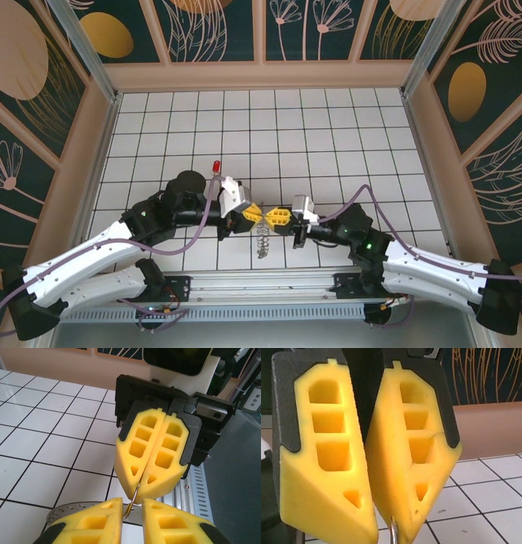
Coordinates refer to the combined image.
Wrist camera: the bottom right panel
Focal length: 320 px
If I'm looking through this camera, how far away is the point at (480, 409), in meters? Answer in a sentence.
In camera coordinates, the point at (480, 409) has a depth of 0.78 meters.
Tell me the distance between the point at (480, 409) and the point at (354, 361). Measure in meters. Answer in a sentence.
From the point at (480, 409) to the point at (354, 361) it is 0.69 meters.
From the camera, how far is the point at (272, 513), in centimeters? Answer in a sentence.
In camera coordinates, the point at (272, 513) has a depth of 37 centimeters.
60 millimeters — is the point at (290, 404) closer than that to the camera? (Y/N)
N
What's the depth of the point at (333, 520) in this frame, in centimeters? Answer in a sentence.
From where the picture was taken, the point at (333, 520) is about 9 centimeters away.
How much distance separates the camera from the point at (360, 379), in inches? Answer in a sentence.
The point at (360, 379) has a depth from the camera of 6 inches.
